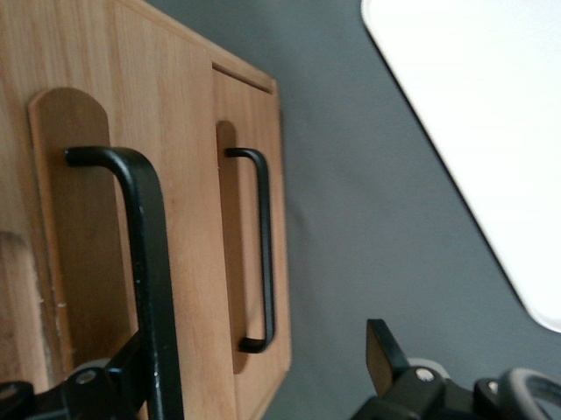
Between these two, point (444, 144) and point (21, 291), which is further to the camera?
point (444, 144)

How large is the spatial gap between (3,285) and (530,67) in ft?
1.302

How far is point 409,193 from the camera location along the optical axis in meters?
0.349

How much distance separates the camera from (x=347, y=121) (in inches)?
14.13

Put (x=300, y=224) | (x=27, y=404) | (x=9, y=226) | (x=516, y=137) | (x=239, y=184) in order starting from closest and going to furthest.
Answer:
(x=27, y=404), (x=9, y=226), (x=239, y=184), (x=516, y=137), (x=300, y=224)

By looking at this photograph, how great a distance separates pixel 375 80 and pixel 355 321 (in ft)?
0.871

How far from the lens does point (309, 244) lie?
1.295 feet

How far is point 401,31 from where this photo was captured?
0.328 meters

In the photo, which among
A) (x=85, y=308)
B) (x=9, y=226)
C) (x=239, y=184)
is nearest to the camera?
(x=9, y=226)

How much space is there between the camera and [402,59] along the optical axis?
0.332 meters

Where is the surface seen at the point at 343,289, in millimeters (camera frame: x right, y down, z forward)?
(68, 91, 389)

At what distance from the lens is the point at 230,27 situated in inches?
15.20

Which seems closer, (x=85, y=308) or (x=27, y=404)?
(x=27, y=404)

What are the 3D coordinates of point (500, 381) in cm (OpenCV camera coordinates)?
(5.8, 4.6, 9.0)

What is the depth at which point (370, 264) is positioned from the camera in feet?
1.227

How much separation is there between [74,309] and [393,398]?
0.396 feet

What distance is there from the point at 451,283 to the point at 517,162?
133 mm

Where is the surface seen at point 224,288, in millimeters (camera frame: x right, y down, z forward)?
(-42, 55, 240)

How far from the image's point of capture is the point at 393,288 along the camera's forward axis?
1.211 ft

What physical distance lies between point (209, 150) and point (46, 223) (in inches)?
4.73

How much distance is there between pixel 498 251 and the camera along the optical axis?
0.328 m

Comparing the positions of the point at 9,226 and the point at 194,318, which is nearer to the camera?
the point at 9,226

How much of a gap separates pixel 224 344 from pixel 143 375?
134 millimetres
